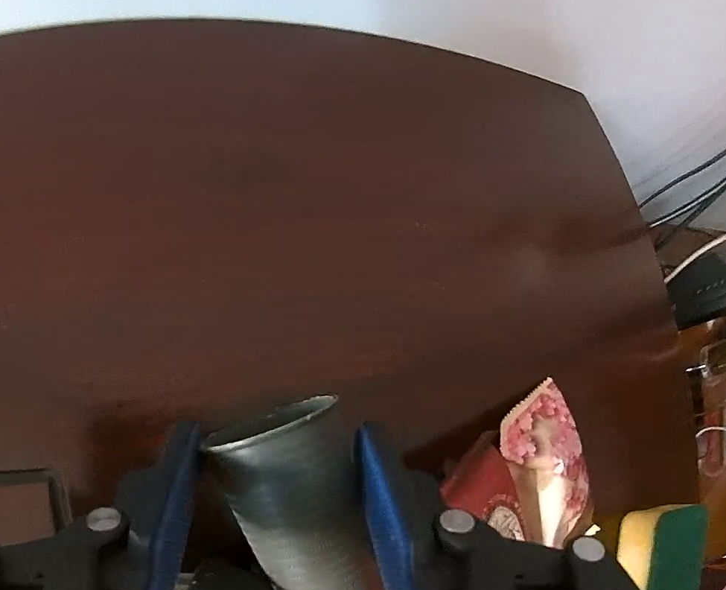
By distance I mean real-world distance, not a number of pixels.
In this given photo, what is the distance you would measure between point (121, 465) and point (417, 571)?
8.7 cm

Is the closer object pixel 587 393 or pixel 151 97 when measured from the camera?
pixel 151 97

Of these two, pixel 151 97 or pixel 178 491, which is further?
pixel 151 97

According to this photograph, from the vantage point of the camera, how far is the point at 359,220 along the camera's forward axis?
0.555ft

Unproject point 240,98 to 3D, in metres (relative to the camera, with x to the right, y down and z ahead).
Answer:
(-0.046, -0.078, 0.166)

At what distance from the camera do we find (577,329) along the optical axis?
20.6 centimetres

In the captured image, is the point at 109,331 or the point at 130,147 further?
the point at 130,147

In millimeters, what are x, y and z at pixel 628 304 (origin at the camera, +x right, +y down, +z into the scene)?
(156, 4, 236)

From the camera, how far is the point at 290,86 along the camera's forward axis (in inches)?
7.04

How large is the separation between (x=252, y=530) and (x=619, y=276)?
0.235 meters

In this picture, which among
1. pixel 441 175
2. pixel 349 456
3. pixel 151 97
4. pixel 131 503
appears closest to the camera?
pixel 131 503

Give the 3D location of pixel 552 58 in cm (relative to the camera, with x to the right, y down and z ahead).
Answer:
(13.4, -15.6, 26.3)

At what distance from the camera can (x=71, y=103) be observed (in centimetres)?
13.5

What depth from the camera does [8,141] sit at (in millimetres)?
120

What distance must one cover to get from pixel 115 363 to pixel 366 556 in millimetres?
87

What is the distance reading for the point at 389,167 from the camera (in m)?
0.185

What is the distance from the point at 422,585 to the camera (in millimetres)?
66

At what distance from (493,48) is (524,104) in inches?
1.54

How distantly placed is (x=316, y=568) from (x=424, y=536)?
0.112 feet

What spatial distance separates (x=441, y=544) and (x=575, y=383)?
0.483 ft

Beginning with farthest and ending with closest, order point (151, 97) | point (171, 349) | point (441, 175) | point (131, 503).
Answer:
point (441, 175) > point (151, 97) > point (171, 349) > point (131, 503)

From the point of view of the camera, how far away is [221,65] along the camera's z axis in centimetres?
16.8

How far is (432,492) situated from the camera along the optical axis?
0.298 ft
